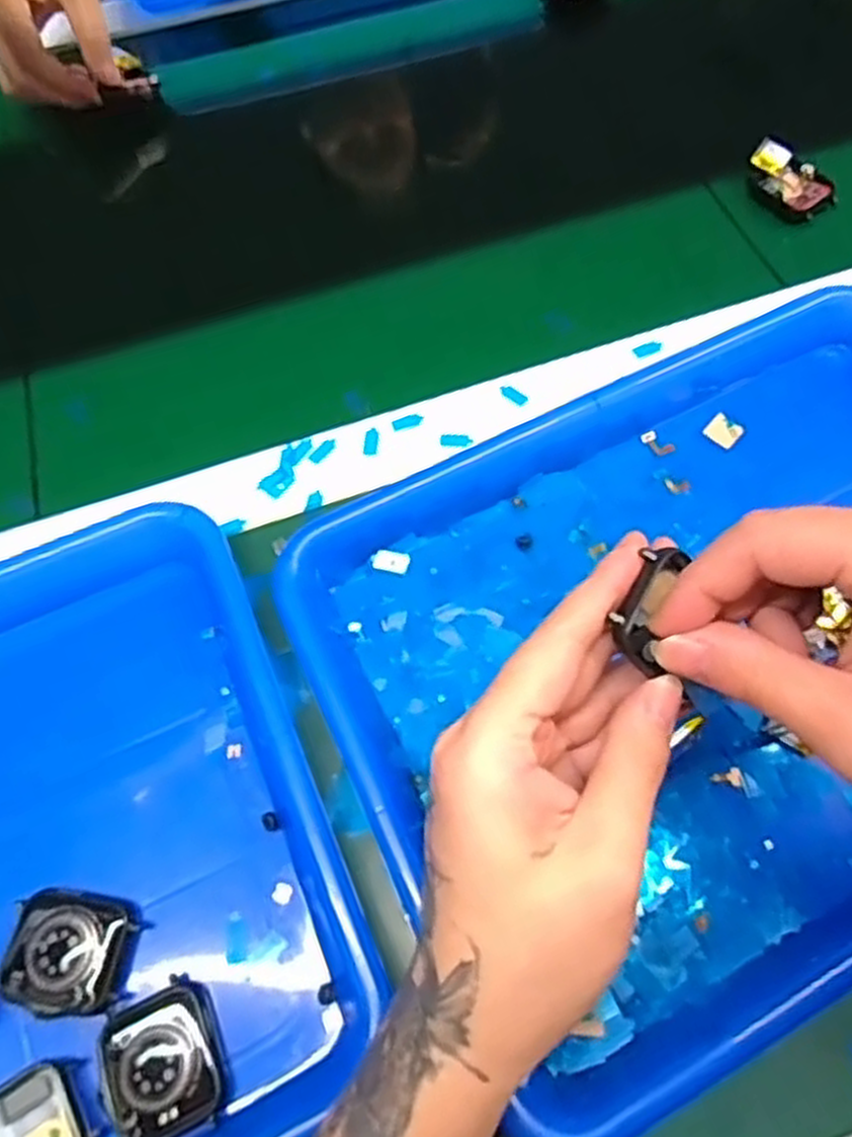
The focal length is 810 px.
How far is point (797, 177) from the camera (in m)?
0.475
